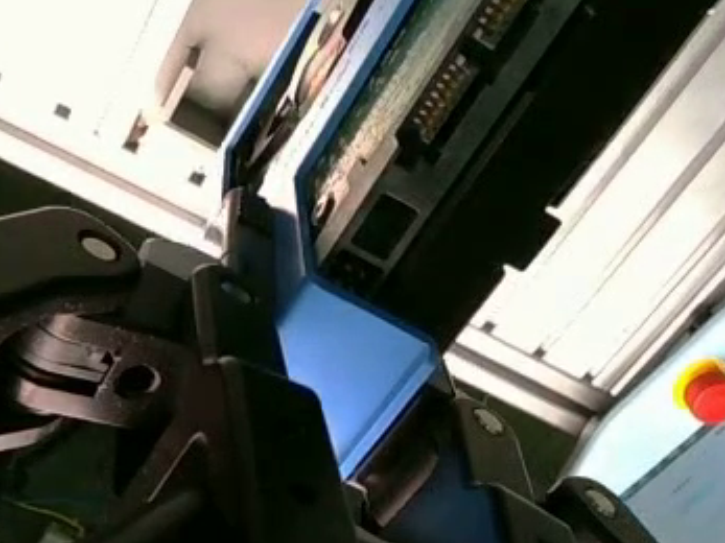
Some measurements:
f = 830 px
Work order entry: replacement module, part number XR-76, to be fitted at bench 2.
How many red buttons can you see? One
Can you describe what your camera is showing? A black gripper is at a blue plastic part beside a dark slot with metal and circuit-like parts, with pale metal panels around it and a red button with a yellow ring at the right.
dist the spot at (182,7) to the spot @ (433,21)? about 313 mm
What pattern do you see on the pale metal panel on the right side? Long, straight parallel lines
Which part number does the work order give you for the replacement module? The part number is XR-76.
